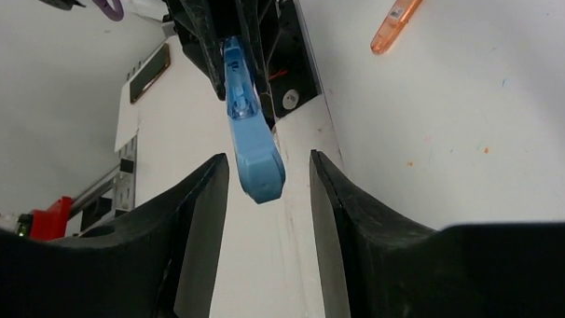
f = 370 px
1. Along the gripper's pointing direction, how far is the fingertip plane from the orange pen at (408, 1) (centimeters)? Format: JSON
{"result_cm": 28.4}
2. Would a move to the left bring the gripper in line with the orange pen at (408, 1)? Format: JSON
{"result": false}
